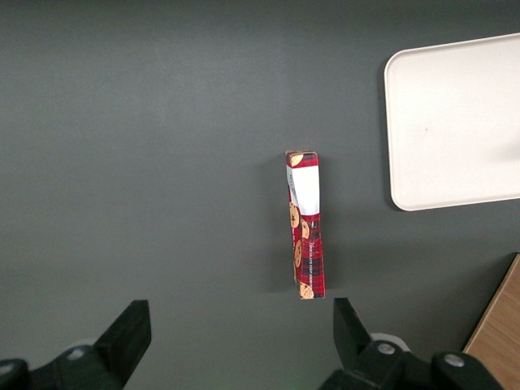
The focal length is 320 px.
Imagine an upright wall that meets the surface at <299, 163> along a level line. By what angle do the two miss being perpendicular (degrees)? approx. 9 deg
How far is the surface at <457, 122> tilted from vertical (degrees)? approx. 90 deg
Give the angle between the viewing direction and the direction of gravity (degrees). approx. 11 deg
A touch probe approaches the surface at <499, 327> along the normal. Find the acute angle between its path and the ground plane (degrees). approx. 52 deg
